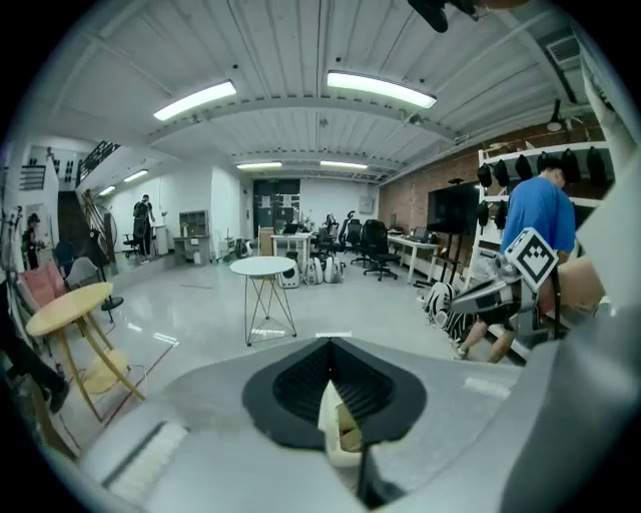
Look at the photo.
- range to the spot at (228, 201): 3.62 m
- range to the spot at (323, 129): 2.39 m
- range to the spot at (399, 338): 1.23 m
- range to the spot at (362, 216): 4.85 m
